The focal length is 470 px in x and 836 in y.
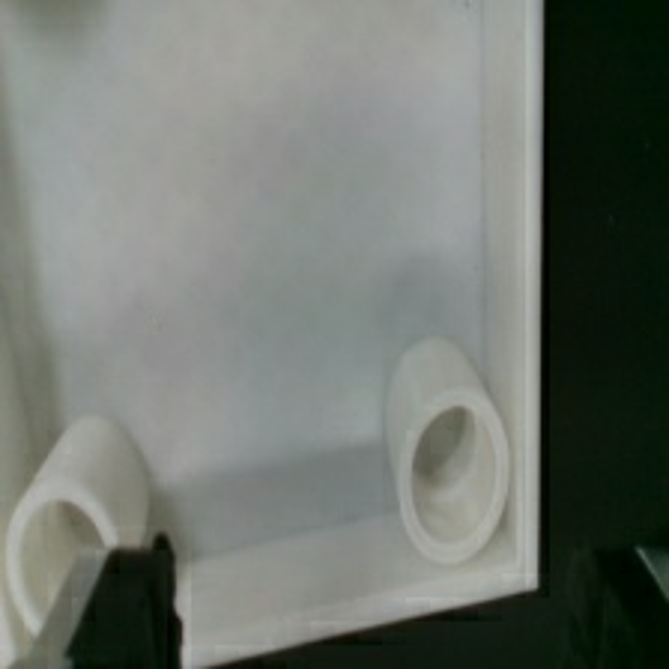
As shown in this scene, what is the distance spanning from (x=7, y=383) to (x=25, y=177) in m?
0.035

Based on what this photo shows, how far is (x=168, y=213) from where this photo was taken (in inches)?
5.71

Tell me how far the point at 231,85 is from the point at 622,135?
12.3 centimetres

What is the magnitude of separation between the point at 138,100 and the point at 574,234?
0.455 feet

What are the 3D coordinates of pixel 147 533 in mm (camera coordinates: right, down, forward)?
(-67, 40, 166)

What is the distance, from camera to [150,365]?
0.504 ft

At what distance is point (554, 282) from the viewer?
0.158 meters

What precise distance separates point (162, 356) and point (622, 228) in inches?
6.02

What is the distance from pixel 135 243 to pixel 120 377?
26 millimetres

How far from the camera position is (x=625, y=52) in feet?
0.482

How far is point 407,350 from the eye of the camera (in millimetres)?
158

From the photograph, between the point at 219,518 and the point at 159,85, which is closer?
the point at 159,85

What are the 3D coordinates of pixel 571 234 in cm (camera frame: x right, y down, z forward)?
(7.6, -1.8, 15.6)

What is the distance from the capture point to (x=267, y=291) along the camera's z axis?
0.497 feet

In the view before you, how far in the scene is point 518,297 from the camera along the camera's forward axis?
14.7cm

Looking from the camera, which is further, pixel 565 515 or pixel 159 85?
pixel 565 515

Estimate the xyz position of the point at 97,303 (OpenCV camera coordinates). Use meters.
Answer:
(-0.076, -0.005, 0.148)

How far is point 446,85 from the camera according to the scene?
14.4 cm

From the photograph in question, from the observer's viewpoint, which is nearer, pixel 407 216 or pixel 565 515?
pixel 407 216

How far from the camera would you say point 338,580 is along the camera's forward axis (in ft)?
0.488

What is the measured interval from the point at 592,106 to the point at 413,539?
0.311ft
